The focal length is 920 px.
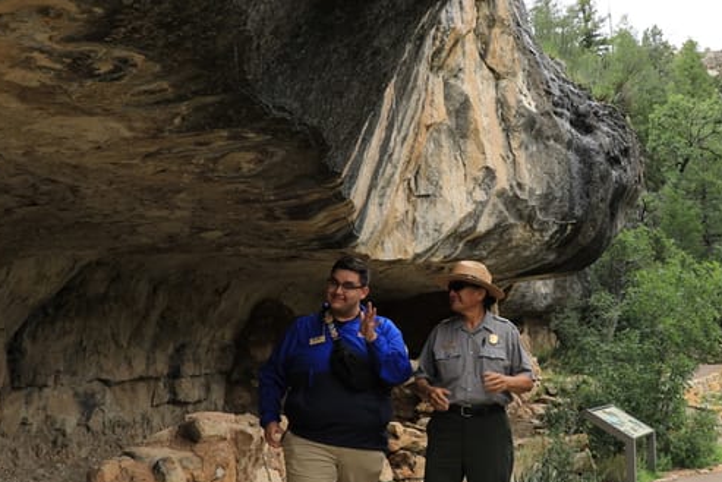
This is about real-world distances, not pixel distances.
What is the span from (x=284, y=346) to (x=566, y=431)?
25.5ft

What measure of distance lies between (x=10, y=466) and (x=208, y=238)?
164 cm

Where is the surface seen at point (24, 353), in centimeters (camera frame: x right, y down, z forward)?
(-189, 64, 544)

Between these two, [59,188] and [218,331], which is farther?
[218,331]

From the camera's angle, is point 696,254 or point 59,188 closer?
point 59,188

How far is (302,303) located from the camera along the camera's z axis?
8462 mm

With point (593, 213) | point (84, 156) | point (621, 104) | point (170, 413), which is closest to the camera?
point (84, 156)

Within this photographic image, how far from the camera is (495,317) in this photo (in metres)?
4.15

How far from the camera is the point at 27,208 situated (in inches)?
164

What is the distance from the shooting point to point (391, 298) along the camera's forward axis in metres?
9.60

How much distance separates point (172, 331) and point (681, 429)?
713cm

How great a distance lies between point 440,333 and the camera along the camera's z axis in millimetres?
4153

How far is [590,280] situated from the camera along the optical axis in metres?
16.1

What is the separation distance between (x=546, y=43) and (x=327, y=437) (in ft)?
70.6

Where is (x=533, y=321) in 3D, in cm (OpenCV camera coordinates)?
(286, 133, 1502)

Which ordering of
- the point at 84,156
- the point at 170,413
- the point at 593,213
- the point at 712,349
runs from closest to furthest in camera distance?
the point at 84,156
the point at 170,413
the point at 593,213
the point at 712,349

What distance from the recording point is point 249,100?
2.90 m

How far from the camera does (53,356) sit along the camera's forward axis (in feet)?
18.5

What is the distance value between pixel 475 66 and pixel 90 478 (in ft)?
12.6

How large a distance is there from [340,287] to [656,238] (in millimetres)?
15240

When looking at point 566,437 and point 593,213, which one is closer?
point 593,213

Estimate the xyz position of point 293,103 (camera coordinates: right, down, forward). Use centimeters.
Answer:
(-22, -45, 306)

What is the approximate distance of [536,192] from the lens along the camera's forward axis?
7.22 m
